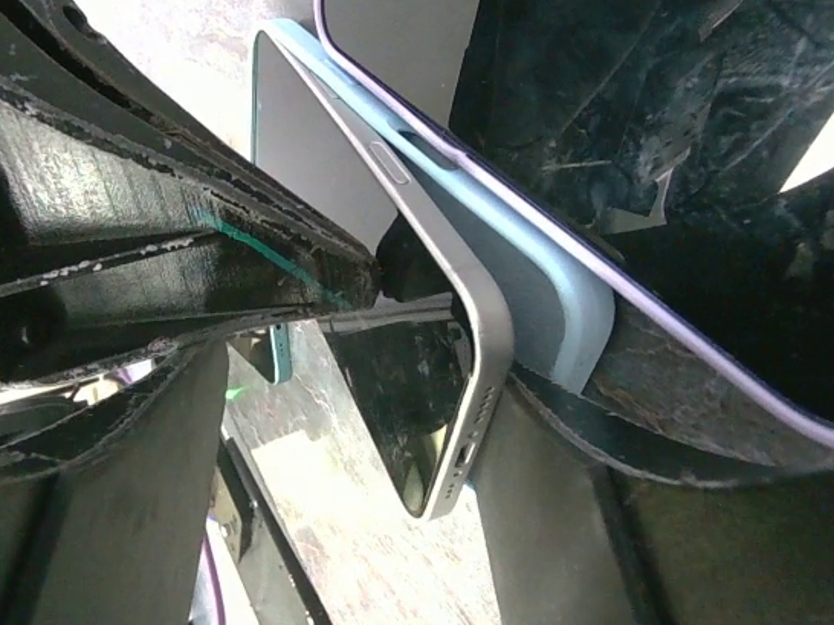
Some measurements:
If a printed copy of the photo were rotated by 180 degrees twice, where would the phone at (608, 55) be, right or left? Right
Would taping a card over the left half of the image leave the phone at (608, 55) mostly uncovered? Yes
If the light blue case at (561, 307) were pushed a little toward the right edge of the frame, would it get farther from the centre? Yes
